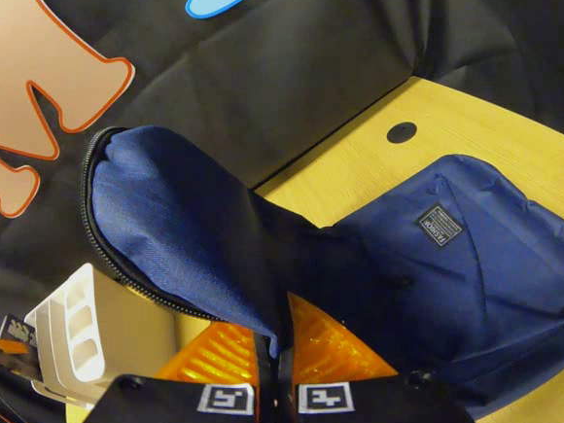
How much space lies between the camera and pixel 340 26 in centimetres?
39.5

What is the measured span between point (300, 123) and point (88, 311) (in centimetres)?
47.2

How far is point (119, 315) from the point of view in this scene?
390 mm

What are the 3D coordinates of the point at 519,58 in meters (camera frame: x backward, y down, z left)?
(-0.414, -0.319, -0.484)

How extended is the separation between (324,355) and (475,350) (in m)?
0.18

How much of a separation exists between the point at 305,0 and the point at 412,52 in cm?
23.3

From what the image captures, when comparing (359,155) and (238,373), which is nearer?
(238,373)

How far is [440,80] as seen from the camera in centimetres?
50.9

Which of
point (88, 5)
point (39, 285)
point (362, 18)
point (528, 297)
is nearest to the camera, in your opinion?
point (528, 297)

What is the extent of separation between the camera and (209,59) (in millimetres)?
378

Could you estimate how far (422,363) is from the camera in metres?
0.20

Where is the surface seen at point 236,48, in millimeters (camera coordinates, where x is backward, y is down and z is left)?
(-379, -259, 65)

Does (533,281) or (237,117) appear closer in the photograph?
(533,281)

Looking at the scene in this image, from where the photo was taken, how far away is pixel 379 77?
0.48 metres

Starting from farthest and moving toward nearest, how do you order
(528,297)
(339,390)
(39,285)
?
(39,285) → (528,297) → (339,390)

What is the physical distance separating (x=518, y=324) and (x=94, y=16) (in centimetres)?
61.1

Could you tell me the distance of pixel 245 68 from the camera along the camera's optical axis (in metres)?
0.40

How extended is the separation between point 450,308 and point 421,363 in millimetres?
58

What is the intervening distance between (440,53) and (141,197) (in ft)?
1.98

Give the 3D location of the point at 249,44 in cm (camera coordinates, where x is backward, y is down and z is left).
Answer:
(-38.1, -26.7, 4.7)

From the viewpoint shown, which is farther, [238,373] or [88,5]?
[88,5]

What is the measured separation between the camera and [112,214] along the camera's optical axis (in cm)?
10.4

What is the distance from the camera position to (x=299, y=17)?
37.1cm
